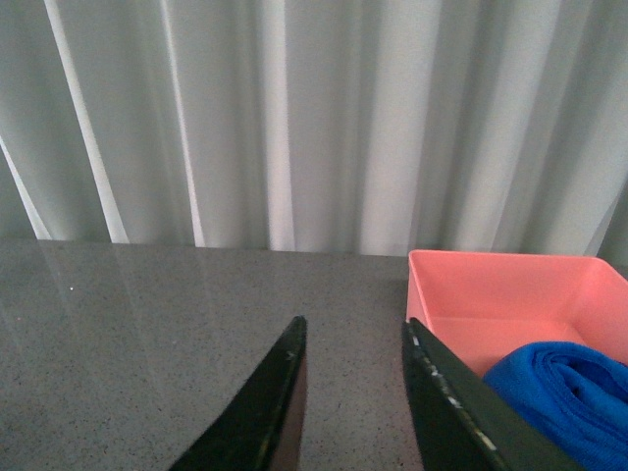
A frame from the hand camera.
range the bright blue fuzzy towel seen at (554, 392) to the point at (495, 286)	20 centimetres.
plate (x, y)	Plate not visible.
the point at (270, 96) / the point at (324, 184) distance	17 centimetres.
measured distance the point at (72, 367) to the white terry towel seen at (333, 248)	No white terry towel visible.
depth at the salmon-pink straight-sided bin seen at (490, 295)	54 centimetres.
